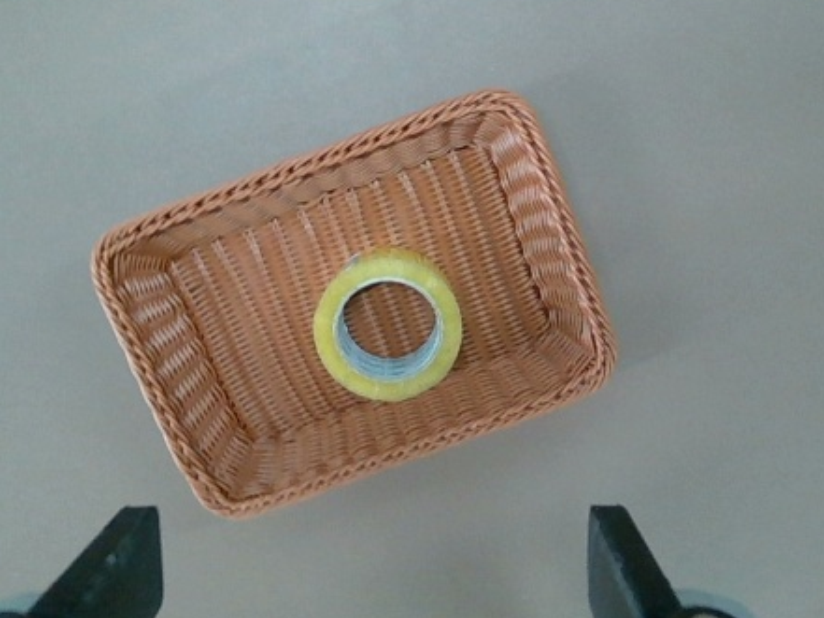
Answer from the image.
Would it be a mistake to say the brown basket at pixel [212, 282] is bigger than the tape at pixel [385, 379]?
a. no
b. yes
a
If only a small saucer is free to put one down on, which would fit on it less easily, the brown basket at pixel [212, 282] or the tape at pixel [385, 379]?
a. the tape
b. the brown basket
b
If only the right half of the picture were blacked out, would the brown basket at pixel [212, 282] be mostly blacked out too?
a. yes
b. no
b
